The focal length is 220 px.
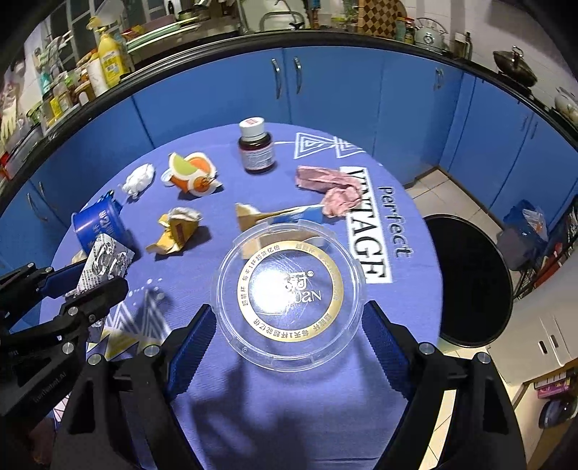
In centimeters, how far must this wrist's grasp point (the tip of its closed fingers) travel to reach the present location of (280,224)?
4.9

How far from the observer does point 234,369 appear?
0.142 metres

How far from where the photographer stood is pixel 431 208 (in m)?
0.994

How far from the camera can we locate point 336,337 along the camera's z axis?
9.9cm

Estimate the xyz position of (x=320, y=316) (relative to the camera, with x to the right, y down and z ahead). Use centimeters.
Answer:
(1.5, 3.4, 10.4)

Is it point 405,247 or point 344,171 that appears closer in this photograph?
point 405,247

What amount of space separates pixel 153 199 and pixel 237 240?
0.230 metres

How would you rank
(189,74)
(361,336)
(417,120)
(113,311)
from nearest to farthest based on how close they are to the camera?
(361,336) < (113,311) < (189,74) < (417,120)

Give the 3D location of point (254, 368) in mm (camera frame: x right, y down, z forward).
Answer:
(-25, 89, 142)

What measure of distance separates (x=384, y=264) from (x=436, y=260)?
2.30 inches

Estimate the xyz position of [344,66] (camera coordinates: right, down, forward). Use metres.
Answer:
(0.160, -0.521, 0.473)

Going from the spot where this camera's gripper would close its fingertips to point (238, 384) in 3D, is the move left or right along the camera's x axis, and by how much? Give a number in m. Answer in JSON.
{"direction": "left", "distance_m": 0.038}

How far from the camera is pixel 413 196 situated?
1050mm

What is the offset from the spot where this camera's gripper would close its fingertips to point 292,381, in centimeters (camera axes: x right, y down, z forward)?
(0.1, 5.9, 0.6)

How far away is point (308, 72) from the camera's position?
456 mm

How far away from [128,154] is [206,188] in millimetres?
352

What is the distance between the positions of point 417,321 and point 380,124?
0.798 meters

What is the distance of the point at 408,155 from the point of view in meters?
0.903

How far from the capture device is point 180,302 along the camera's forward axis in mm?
177

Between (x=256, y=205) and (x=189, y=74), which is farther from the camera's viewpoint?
(x=189, y=74)

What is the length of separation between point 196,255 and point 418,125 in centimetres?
104.7

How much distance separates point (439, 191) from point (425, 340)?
1.273 meters

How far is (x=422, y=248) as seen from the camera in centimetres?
19.0

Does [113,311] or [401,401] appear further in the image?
[113,311]

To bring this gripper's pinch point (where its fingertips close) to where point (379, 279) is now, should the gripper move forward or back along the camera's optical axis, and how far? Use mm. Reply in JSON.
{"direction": "forward", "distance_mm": 47}

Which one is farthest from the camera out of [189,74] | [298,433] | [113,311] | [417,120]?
[417,120]

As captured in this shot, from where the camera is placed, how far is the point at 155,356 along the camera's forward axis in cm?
6.4
